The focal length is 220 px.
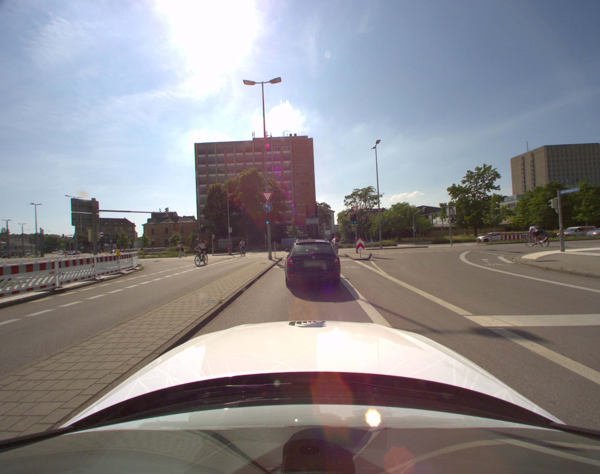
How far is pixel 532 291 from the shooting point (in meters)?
5.86

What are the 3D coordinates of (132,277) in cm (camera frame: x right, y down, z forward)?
(-857, 206, 1122)

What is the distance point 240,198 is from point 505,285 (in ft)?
164

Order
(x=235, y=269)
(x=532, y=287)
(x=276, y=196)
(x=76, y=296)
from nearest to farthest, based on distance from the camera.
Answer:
1. (x=532, y=287)
2. (x=76, y=296)
3. (x=235, y=269)
4. (x=276, y=196)

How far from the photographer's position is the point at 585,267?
819 cm

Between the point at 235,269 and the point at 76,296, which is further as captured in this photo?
the point at 235,269

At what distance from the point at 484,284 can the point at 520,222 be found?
185ft

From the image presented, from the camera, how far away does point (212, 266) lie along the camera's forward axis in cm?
1407

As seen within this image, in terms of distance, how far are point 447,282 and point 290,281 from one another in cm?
501

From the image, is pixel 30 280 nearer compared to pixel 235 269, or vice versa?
pixel 235 269

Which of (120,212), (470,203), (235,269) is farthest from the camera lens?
(470,203)

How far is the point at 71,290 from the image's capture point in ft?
27.9

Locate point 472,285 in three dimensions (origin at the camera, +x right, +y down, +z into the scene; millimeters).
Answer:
(5032, 1454, 6707)

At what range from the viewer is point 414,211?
42.0 meters

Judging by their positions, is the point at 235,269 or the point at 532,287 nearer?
the point at 532,287

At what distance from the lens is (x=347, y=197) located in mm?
69320

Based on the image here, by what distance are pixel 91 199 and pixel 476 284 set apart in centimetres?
2851

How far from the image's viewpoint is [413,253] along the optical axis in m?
16.7

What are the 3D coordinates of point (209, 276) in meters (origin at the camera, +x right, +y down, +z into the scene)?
(-4.01, 1.72, 9.54)

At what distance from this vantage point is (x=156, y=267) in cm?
1631

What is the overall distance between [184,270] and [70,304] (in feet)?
21.4

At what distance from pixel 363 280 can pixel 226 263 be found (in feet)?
35.1

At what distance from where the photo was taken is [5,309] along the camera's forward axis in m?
6.19
